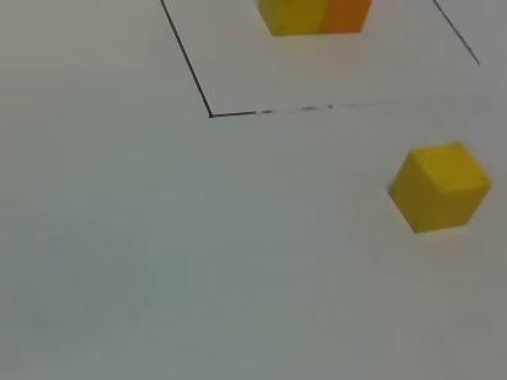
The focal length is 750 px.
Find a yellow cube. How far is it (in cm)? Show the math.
Pixel: (439, 185)
Edge pixels: (413, 150), (464, 222)
Span in pixels = √((464 - 413)² + (222 - 150)²) = 88 px
Physical span ≈ 5.7 cm
Distance = focal length · physical span / span in pixels = 750 · 5.7 / 88 = 48.6 cm
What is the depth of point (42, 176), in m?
0.50
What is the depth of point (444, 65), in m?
0.59
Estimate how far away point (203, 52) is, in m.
0.58
